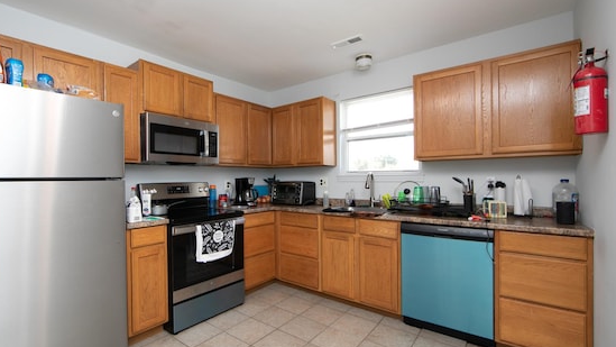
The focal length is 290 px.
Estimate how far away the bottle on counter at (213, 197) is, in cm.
351.6
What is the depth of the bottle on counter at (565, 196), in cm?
214.4
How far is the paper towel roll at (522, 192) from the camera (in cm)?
241.6
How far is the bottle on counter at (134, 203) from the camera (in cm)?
231.6
